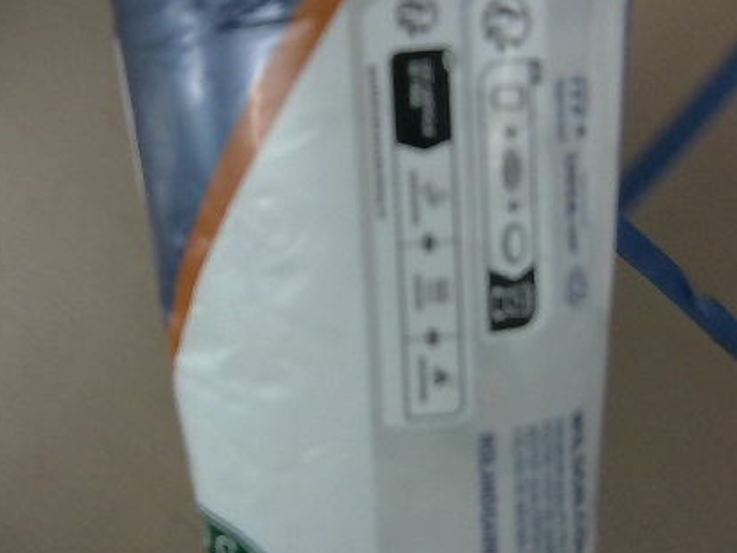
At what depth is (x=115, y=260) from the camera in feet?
0.910

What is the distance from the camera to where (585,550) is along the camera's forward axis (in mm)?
108

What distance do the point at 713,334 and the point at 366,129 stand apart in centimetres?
22.2

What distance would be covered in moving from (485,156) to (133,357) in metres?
0.215

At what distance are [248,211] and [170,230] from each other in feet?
0.040

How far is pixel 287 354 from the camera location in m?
0.092

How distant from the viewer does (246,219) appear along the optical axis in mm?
91

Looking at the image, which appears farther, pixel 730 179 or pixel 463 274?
pixel 730 179

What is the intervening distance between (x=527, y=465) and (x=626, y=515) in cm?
20.1

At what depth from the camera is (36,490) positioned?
28.1cm

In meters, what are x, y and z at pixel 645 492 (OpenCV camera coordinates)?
(0.092, 0.071, 0.276)

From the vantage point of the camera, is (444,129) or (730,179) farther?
(730,179)

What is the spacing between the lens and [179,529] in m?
0.280

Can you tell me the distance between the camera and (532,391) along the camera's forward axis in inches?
3.73

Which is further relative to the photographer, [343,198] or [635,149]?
[635,149]

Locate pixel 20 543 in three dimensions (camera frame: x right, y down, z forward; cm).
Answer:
(-12.0, 9.2, 28.1)

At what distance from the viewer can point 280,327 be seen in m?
0.092

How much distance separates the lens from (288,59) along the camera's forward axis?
8.6 centimetres

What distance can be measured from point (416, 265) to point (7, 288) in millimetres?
230

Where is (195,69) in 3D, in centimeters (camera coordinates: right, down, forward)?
(-1.9, -2.3, 9.0)

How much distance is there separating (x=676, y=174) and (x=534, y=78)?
201 mm
